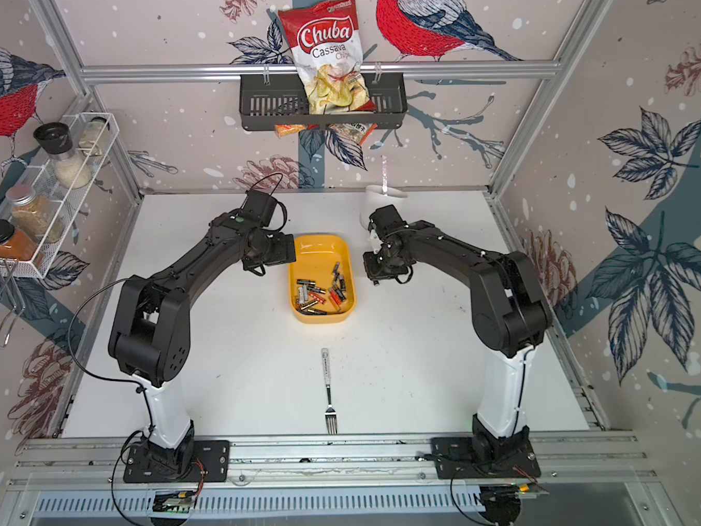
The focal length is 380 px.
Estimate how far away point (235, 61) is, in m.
0.969
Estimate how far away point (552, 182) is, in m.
0.999
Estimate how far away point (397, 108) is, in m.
0.947
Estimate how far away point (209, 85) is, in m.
1.020
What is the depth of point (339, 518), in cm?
69.2
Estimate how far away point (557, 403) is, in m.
0.815
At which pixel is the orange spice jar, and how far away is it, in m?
(2, 239), 0.599 m
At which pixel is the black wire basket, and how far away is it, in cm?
(265, 104), 108.4 cm
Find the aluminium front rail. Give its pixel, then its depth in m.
(568, 460), 0.756 m
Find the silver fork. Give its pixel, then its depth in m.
(331, 417), 0.801 m
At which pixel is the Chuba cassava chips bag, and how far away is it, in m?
(324, 38), 0.833 m
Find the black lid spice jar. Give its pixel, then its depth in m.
(72, 170), 0.782 m
